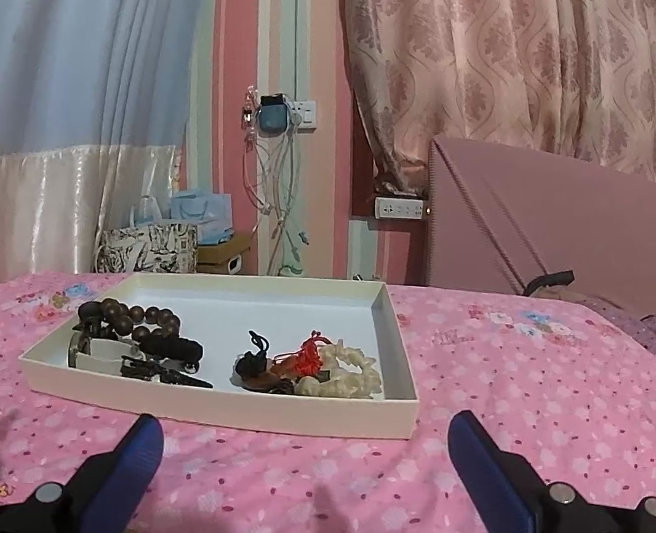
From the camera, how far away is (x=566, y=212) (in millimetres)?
1009

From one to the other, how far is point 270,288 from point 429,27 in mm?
963

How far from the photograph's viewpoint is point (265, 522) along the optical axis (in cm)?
16.5

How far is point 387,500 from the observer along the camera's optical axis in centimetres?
18.4

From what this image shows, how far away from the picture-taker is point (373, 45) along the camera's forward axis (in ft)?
3.094

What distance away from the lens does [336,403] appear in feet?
0.758

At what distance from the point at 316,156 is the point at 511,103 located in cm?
64.4

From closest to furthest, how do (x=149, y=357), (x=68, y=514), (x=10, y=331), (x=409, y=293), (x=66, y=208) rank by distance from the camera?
(x=68, y=514), (x=149, y=357), (x=10, y=331), (x=409, y=293), (x=66, y=208)

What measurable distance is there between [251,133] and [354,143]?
1.057ft

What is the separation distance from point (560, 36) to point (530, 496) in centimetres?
137.8

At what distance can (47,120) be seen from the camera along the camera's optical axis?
0.556 meters

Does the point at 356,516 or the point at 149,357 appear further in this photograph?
the point at 149,357

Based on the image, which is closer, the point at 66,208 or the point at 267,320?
the point at 267,320

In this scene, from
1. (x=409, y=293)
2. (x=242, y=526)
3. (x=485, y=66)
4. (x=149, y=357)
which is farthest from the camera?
(x=485, y=66)

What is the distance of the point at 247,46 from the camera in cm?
105.6

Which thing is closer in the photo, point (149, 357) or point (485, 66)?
point (149, 357)

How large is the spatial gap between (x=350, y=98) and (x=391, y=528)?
3.679 ft

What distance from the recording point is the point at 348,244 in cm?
119.6

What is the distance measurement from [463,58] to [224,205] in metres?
0.891

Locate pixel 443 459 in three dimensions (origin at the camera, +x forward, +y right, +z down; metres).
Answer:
(0.215, 0.077, 0.123)

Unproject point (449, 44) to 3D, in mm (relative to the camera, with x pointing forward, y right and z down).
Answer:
(962, 372, -678)

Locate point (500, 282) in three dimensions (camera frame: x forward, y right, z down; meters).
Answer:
(1.032, 0.505, 0.038)

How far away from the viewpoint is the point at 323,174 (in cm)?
114.7
